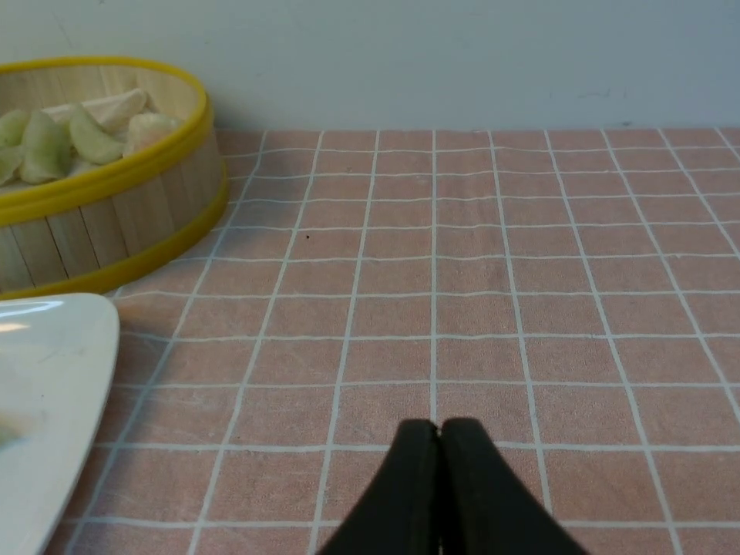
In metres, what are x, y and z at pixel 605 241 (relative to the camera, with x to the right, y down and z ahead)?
(0.153, -0.023, 0.445)

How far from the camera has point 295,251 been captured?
0.460 meters

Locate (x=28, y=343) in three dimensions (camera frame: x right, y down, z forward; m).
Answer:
(-0.180, 0.035, 0.384)

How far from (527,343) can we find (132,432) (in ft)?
0.658

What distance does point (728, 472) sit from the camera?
0.288m

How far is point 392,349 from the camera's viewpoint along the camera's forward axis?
371 millimetres

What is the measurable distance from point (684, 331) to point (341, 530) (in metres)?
0.332

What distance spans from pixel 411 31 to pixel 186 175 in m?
0.227

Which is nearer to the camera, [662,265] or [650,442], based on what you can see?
[650,442]

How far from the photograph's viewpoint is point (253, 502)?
0.296 m

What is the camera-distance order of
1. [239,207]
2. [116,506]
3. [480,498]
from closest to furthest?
[480,498] → [116,506] → [239,207]

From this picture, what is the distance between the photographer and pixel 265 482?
0.997ft

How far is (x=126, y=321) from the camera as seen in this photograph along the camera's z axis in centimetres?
40.7

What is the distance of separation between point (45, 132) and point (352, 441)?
1.102 ft

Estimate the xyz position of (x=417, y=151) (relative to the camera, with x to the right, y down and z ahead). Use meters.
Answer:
(0.039, -0.104, 0.575)

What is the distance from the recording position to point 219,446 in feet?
1.060

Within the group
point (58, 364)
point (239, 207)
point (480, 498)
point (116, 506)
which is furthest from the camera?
point (239, 207)

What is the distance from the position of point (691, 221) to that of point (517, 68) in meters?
0.199

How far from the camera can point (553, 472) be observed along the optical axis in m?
0.296

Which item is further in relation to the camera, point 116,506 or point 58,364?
point 58,364

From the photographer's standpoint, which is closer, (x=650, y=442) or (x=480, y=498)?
(x=480, y=498)

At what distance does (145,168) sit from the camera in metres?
0.425

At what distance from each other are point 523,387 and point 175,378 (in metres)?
0.177
